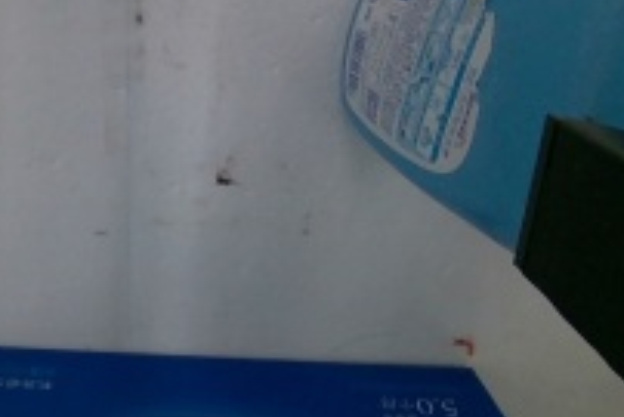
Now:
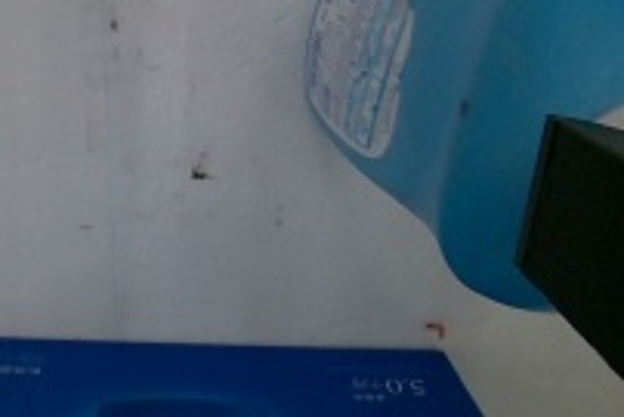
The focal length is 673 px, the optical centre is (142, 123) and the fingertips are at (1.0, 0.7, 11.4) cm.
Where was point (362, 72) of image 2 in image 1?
[422, 78]
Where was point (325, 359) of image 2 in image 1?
[352, 376]
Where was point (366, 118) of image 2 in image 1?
[429, 129]
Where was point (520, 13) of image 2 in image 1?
out of view
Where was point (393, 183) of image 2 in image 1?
[466, 202]
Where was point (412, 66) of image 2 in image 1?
[495, 74]
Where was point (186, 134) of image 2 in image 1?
[212, 136]
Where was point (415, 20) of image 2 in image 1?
[496, 23]
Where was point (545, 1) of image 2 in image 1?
out of view
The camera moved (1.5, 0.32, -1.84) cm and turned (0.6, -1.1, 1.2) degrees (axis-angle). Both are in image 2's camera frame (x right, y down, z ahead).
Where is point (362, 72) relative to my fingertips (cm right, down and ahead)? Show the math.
Match in image 1: (422, 78)
Lens distortion: small
Corrected for the turn = (422, 78) rotated by (-0.6, 1.1, -1.2) degrees = (436, 79)
Shift in x = 436 − 362 = 74 px
Pixels from centre = 436 − 142 = 294 px
Depth = (focal length × move right − pixels from centre × move ahead) ÷ shift = (673 × 1.5 − 294 × (-1.84)) ÷ 74 = (1009.5 − (-540.96)) ÷ 74 = 1550.46 ÷ 74 = 21.0 cm
Right of the camera = (x − centre x) × depth ÷ focal length = (362 − 142) × 21.0 ÷ 673 = 6.9 cm
Down from the camera = (y − centre y) × depth ÷ focal length = (72 − 123) × 21.0 ÷ 673 = -1.6 cm
From the fingertips = (right, down, depth) − fingertips = (6.9, -1.6, 21.0) − (1.0, 0.7, 11.4) = (5.9, -2.3, 9.6) cm
Between the fingers? no
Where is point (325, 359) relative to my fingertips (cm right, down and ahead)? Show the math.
Match in image 1: (352, 376)
Lens distortion: small
Corrected for the turn = (352, 376) rotated by (-0.6, 1.1, -1.2) degrees = (373, 381)
Shift in x = 373 − 325 = 48 px
Pixels from centre = 373 − 142 = 231 px
Depth = (focal length × move right − pixels from centre × move ahead) ÷ shift = (673 × 1.5 − 231 × (-1.84)) ÷ 48 = (1009.5 − (-425.04)) ÷ 48 = 1434.54 ÷ 48 = 29.9 cm
Right of the camera = (x − centre x) × depth ÷ focal length = (325 − 142) × 29.9 ÷ 673 = 8.1 cm
Down from the camera = (y − centre y) × depth ÷ focal length = (359 − 123) × 29.9 ÷ 673 = 10.5 cm
From the fingertips = (right, down, depth) − fingertips = (8.1, 10.5, 29.9) − (1.0, 0.7, 11.4) = (7.1, 9.8, 18.5) cm
Between the fingers? no
